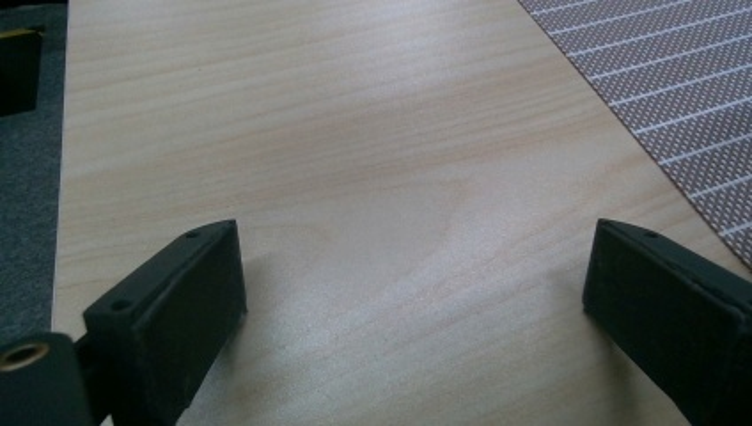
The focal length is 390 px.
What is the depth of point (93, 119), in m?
0.127
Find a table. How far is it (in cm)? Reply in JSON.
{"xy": [355, 134], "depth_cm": 12.4}
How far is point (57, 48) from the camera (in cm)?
108.4
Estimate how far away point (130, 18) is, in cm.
15.1
